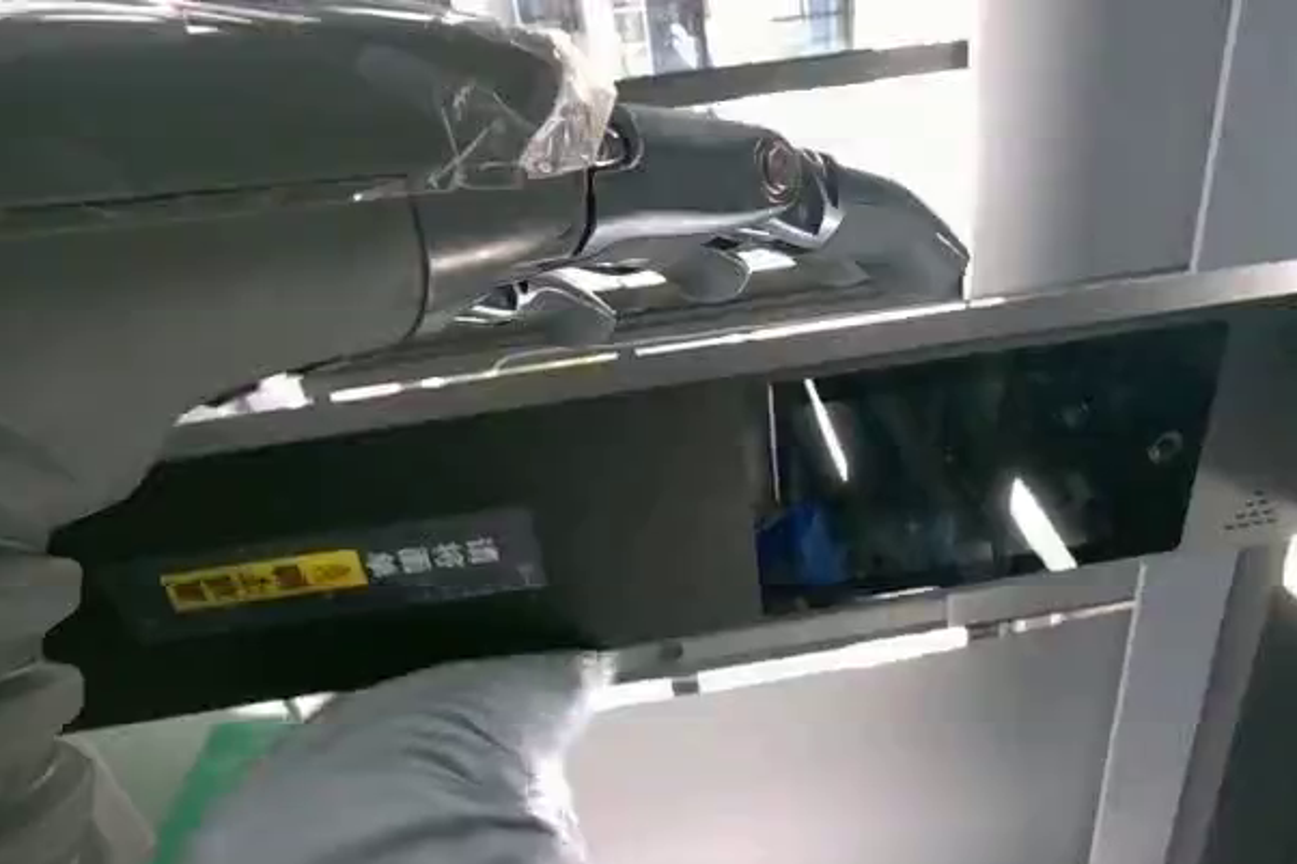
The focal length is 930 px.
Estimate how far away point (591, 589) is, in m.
0.470
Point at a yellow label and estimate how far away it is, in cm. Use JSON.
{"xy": [261, 580], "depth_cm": 44.9}
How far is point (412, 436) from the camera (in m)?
0.416
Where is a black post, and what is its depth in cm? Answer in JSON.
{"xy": [649, 518], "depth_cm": 45.2}
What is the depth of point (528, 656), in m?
0.477
